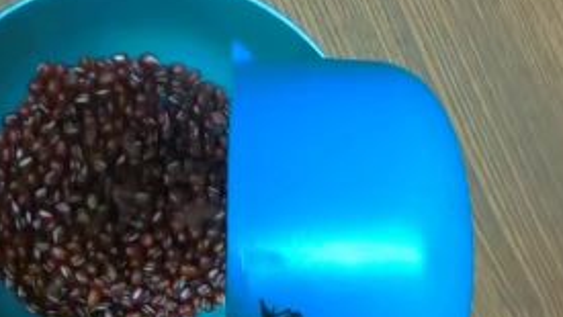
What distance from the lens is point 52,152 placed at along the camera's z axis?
25.9 cm

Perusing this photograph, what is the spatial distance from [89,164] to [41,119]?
0.026m

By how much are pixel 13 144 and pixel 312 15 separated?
0.170 m

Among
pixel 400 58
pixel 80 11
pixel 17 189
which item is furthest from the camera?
pixel 400 58

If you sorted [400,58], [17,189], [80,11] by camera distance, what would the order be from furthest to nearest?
[400,58] > [17,189] > [80,11]

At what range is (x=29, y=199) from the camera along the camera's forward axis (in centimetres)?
25.7

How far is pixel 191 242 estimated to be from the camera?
273 mm

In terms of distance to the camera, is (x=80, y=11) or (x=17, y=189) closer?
(x=80, y=11)

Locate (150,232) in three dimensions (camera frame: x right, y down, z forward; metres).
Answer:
(-0.053, 0.030, 0.269)

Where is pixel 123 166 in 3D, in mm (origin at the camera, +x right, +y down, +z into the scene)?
(-64, 3, 266)

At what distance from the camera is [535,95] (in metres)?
0.393

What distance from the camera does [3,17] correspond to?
0.684ft

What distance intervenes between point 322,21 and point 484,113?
0.356ft

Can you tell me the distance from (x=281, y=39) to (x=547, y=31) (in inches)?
8.69

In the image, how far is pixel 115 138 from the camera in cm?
26.6

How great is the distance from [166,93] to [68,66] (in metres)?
0.041

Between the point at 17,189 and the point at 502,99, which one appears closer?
the point at 17,189

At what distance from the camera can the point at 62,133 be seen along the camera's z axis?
0.856ft

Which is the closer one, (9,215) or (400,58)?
(9,215)

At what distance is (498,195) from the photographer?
38.4cm

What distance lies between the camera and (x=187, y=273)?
0.273 metres

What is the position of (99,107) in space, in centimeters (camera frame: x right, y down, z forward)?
(-7.4, -2.1, 26.5)

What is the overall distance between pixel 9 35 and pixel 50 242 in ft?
0.276
